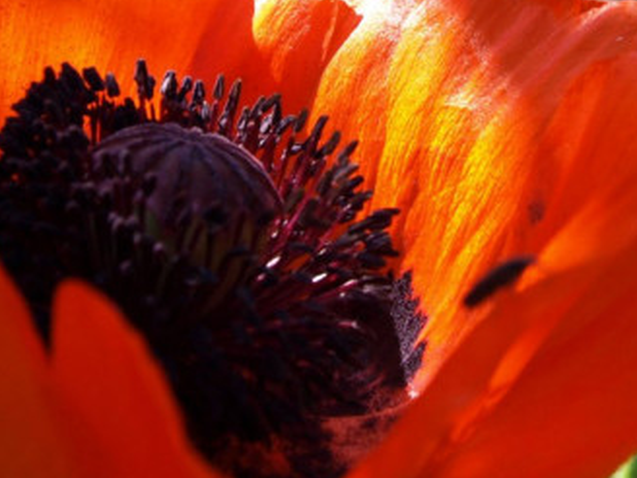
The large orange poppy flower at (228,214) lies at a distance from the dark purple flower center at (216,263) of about 0.3 in.
